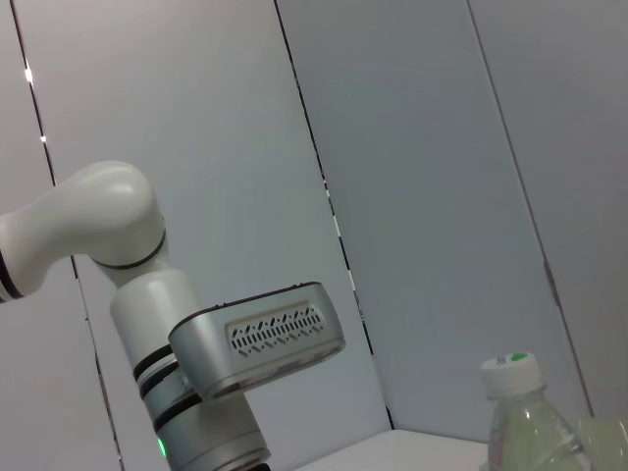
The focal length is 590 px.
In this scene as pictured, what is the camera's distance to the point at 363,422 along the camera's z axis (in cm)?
94.5

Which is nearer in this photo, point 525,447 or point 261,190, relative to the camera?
point 525,447

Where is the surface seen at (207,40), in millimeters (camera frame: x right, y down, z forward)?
(-180, -313, 954)

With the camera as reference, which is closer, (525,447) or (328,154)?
(525,447)

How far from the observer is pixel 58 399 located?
2.589ft

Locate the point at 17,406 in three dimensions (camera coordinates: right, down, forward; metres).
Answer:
(-0.389, 0.218, 0.769)

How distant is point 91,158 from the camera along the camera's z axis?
33.84 inches

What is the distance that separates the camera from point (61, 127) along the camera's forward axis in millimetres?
851

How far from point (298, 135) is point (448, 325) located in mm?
407

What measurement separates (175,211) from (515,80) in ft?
1.695

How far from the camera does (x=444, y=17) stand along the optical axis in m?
0.675

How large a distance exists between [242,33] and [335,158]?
259 millimetres

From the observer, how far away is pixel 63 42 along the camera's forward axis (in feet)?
2.857

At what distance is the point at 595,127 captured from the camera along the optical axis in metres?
0.543

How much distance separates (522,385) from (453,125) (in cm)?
42.8

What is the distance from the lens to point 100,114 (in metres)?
0.874

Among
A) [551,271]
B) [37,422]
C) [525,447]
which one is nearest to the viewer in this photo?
[525,447]

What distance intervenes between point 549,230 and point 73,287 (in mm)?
613

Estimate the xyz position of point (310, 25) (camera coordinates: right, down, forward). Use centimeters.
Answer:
(-1.5, -32.9, 92.8)

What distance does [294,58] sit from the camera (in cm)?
99.3

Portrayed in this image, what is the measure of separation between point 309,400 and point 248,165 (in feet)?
1.250

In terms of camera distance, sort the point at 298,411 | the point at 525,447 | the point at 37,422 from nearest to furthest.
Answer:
the point at 525,447, the point at 37,422, the point at 298,411

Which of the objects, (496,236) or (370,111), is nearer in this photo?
(496,236)
